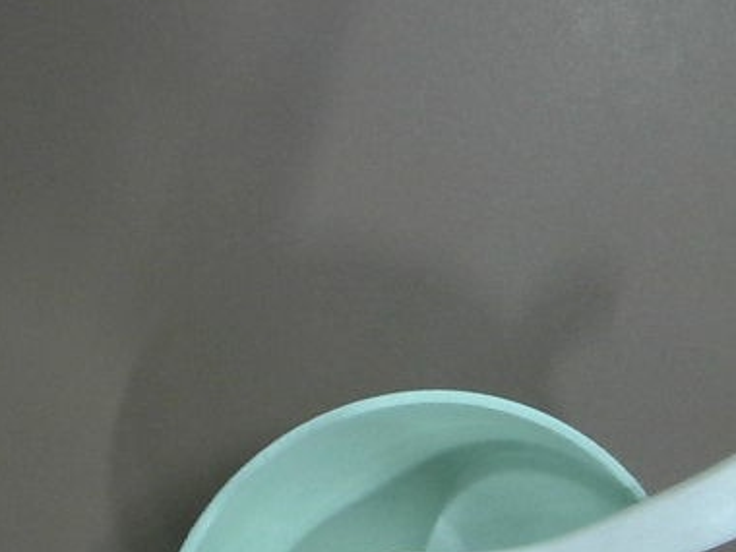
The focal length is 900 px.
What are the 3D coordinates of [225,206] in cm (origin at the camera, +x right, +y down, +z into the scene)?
(-4.2, -2.1, 26.7)

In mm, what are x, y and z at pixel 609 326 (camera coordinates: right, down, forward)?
(75, 16, 287)

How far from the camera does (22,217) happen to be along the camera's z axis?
25.7 centimetres

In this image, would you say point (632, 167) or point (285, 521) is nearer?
point (285, 521)

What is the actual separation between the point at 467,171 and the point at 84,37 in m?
0.120

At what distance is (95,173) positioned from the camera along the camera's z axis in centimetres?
26.0

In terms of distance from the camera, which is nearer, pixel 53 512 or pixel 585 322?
pixel 53 512

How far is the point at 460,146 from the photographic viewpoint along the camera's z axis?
10.99 inches

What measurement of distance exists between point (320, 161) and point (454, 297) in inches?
2.28

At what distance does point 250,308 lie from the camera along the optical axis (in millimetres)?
268

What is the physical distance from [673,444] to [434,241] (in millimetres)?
100

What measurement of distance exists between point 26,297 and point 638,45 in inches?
7.92

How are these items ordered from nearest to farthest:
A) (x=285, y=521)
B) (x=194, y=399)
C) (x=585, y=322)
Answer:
(x=285, y=521)
(x=194, y=399)
(x=585, y=322)

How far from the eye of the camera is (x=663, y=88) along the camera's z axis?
29.0 cm

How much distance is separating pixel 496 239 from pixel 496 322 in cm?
2.6

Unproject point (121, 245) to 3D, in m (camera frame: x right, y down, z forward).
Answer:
(-0.073, -0.009, 0.262)

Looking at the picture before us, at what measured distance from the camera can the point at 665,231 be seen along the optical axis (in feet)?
0.952

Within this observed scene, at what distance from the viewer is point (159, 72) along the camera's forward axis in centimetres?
26.4

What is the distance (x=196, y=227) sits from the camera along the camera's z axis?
0.870 ft

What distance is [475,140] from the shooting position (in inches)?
11.02

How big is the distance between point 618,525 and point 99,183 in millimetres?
171

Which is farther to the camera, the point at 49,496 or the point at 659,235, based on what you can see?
the point at 659,235

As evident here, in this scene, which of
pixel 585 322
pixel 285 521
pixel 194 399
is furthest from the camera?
pixel 585 322
